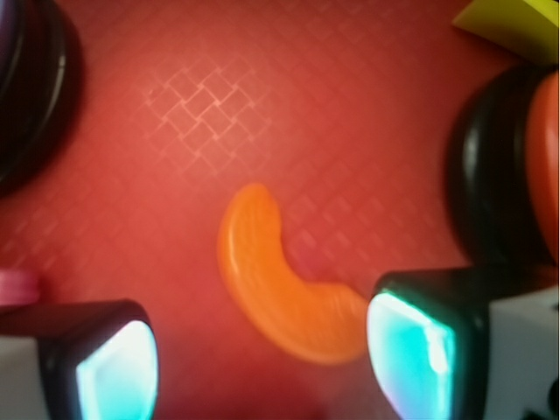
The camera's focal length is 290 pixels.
From the lens, the spot at (166, 227) is about 0.093 m away.
The spot at (153, 108) sits 0.095 m from the camera.
The depth of the spot at (223, 345) is 0.092 m.
The camera sees the spot at (56, 121) at a depth of 0.090 m.
As the crow flies, the spot at (56, 121) to the spot at (153, 108) is 0.032 m.
Measured in 3D, the distance from the spot at (420, 225) to the spot at (166, 227) is 0.085 m.
The distance from the camera to the spot at (420, 225) is 0.097 m.
